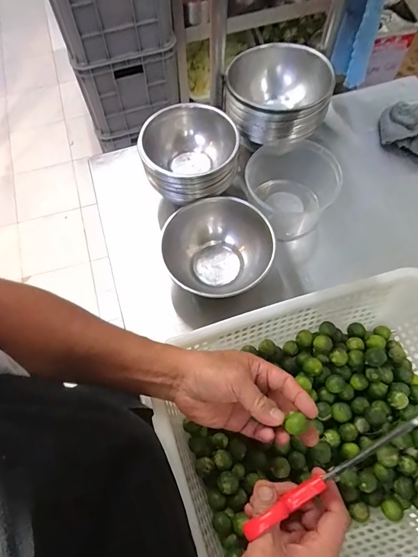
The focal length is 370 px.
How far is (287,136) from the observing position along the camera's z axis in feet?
2.086

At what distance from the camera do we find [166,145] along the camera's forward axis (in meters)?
0.625

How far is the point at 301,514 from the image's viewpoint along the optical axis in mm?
350

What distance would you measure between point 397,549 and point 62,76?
102.96 inches

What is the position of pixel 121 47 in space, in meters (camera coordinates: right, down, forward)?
(-0.295, -0.764, 1.252)

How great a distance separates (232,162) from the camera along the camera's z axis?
0.574m

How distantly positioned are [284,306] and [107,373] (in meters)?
0.232

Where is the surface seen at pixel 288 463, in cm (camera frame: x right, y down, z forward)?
(9.7, 22.8, 44.6)

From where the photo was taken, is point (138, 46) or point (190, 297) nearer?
point (190, 297)

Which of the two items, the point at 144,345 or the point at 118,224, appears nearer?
the point at 144,345

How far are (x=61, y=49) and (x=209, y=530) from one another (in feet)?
8.661

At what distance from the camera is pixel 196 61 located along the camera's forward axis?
5.388ft

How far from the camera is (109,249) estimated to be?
0.909 metres

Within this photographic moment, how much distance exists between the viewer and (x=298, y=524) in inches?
13.87

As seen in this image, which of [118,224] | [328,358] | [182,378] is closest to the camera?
[182,378]

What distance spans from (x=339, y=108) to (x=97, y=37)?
847mm

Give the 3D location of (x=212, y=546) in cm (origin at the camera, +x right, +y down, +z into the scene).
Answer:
(0.3, 28.8, 37.9)

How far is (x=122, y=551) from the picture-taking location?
27.0 cm

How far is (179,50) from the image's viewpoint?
1340mm

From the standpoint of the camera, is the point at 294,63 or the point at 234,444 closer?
the point at 234,444

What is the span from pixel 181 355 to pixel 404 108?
2.212ft

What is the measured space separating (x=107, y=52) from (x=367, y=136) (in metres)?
0.951

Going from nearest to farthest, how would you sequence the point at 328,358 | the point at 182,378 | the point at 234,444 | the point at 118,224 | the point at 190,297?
the point at 182,378
the point at 234,444
the point at 328,358
the point at 190,297
the point at 118,224
